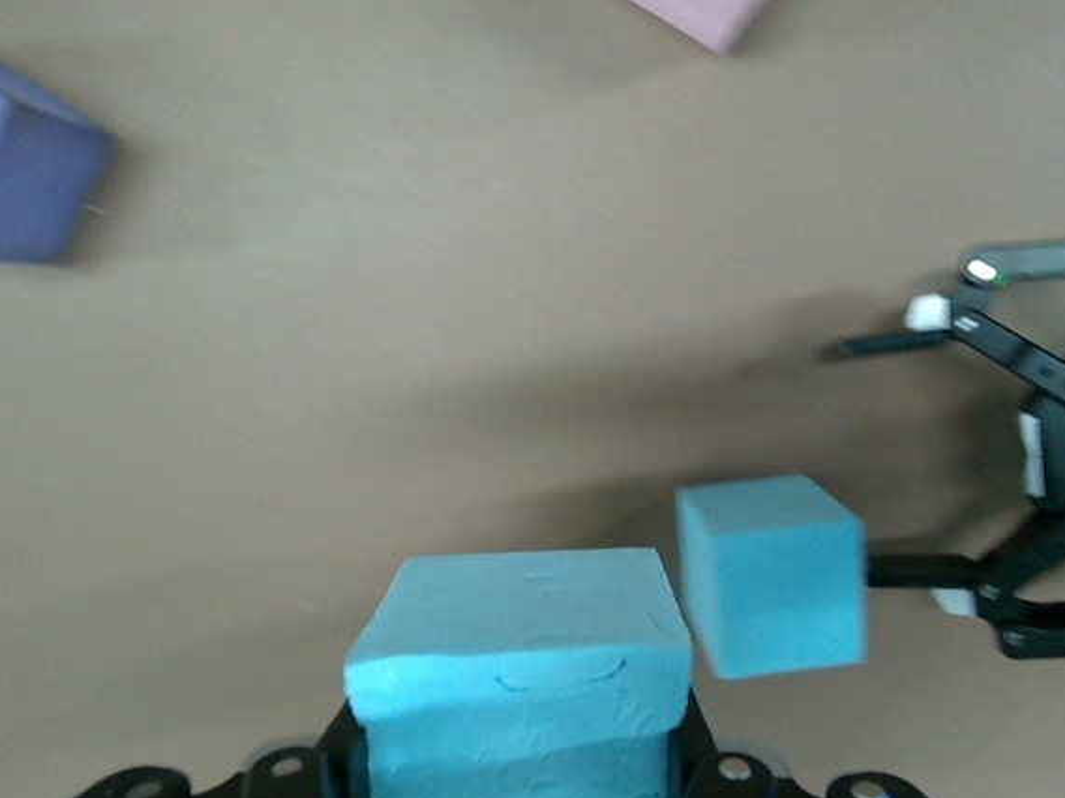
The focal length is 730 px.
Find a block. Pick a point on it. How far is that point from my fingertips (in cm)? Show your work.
Where the fingertips would meet: pixel (528, 700), depth ≈ 16.4 cm
Block: pixel (36, 154), depth ≈ 24.7 cm
Ahead = object depth − fingertip depth = 24.7 − 16.4 = 8.3 cm
Right of the fingertips ≈ -17.4 cm
Down from the fingertips ≈ -15.6 cm
Distance = √(ahead² + right² + down²) = √(8.3² + (-17.4)² + (-15.6)²) = 24.8 cm
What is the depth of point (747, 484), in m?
0.322
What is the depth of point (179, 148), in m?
0.283
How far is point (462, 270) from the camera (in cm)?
30.2
